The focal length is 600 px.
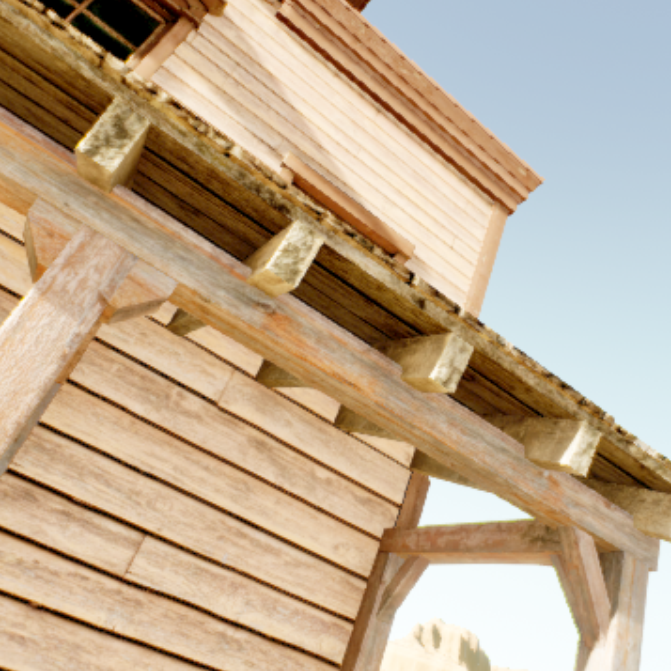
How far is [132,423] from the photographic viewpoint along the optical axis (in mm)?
3620

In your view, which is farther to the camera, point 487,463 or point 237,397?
point 237,397

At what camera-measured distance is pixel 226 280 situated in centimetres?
196

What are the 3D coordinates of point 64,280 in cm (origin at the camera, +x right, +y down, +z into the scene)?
(-73, -15, 173)

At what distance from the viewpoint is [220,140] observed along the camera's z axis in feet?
5.63

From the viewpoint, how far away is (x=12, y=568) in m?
3.16

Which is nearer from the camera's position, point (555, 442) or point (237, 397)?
point (555, 442)

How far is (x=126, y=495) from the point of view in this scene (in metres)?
3.50

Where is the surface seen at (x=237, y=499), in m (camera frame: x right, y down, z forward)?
(-0.58, 1.00, 3.78)

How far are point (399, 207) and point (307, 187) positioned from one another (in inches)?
34.8

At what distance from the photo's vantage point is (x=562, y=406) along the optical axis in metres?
2.16

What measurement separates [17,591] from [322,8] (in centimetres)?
481

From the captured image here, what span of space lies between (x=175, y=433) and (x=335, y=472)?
111 centimetres

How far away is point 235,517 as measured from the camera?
3746mm

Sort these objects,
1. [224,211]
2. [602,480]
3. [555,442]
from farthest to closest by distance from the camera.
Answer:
[602,480] > [555,442] > [224,211]

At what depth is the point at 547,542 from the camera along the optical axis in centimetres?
288

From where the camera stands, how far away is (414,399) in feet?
7.16

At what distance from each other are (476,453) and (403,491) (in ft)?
7.31

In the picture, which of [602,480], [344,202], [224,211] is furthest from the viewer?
[344,202]

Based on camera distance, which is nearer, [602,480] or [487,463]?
[487,463]

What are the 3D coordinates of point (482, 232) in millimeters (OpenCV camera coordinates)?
(1418, -987, 5611)

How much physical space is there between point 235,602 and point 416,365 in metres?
2.25

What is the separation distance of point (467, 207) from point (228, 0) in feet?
8.74
